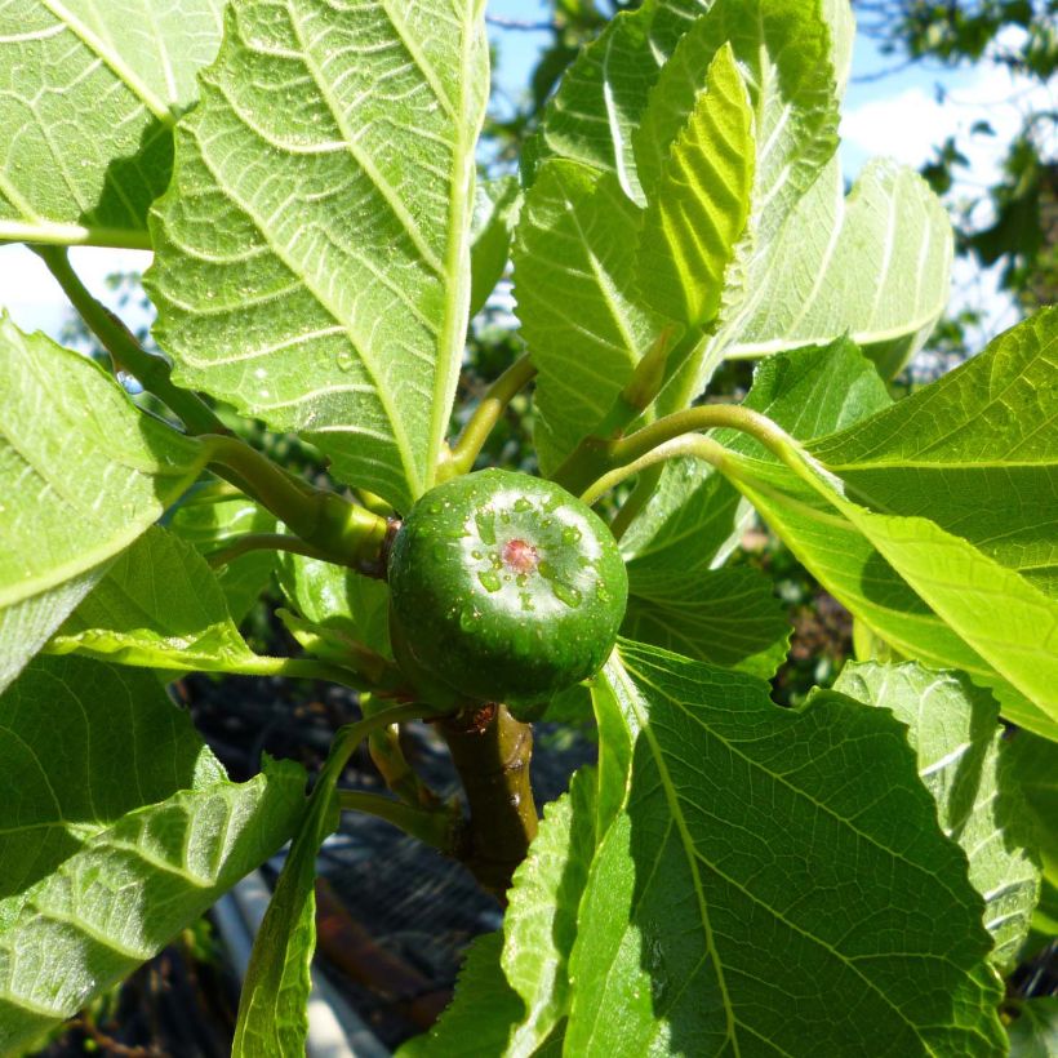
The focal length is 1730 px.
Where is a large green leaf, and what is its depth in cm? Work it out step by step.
Pixel: (578, 301)
Opposite edges: (552, 469), (578, 164)
Size in the image = √((578 - 552)² + (469 - 164)²) = 306 px
True size ≈ 6.1 cm
Distance = focal length × true size / size in the image = 1730 × 6.1 / 306 = 34.5 cm
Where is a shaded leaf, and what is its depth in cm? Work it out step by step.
Pixel: (963, 785)
Opposite edges: (908, 663), (1027, 932)
Size in the image = √((1027 - 908)² + (932 - 663)²) = 294 px
True size ≈ 5.9 cm
Distance = focal length × true size / size in the image = 1730 × 5.9 / 294 = 34.7 cm
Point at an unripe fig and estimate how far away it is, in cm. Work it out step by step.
Pixel: (507, 586)
Opposite edges: (404, 524), (608, 650)
Size in the image = √((608 - 404)² + (650 - 524)²) = 240 px
True size ≈ 4.2 cm
Distance = focal length × true size / size in the image = 1730 × 4.2 / 240 = 30.3 cm
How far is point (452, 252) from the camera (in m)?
0.32
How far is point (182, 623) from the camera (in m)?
0.33
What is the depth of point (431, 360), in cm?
32.7
